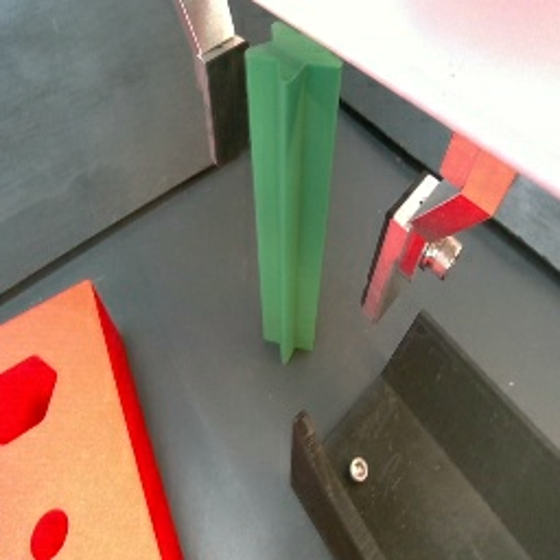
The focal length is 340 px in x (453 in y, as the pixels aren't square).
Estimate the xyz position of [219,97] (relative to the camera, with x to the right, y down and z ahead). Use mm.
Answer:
(-19, -49, 121)

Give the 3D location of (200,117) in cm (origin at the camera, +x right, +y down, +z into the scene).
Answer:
(-6.7, -11.3, 31.2)

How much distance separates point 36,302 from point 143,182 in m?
0.109

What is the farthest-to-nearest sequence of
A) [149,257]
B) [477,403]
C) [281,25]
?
[149,257] > [477,403] > [281,25]

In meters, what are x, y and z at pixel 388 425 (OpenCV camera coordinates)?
(0.069, 0.064, 0.204)

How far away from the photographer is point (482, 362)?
0.229 metres

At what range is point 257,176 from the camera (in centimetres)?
15.2

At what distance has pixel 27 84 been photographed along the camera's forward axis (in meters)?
0.254

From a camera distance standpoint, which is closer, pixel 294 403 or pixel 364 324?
pixel 294 403

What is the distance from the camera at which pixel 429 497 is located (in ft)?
0.607

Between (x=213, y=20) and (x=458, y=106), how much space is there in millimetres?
85

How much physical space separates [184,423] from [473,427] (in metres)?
0.168

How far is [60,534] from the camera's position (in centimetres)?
15.3

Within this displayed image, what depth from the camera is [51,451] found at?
0.159 m

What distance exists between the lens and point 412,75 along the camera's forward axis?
0.074 meters

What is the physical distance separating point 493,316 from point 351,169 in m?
0.152

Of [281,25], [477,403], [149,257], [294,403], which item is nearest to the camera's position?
[281,25]

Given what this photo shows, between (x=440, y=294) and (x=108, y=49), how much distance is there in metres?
0.300

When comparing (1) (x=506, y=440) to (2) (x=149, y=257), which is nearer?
(1) (x=506, y=440)

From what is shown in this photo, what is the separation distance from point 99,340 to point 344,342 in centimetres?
15.4

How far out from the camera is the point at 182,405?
8.66 inches

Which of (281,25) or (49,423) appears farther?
(49,423)

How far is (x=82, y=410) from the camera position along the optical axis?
0.167 meters
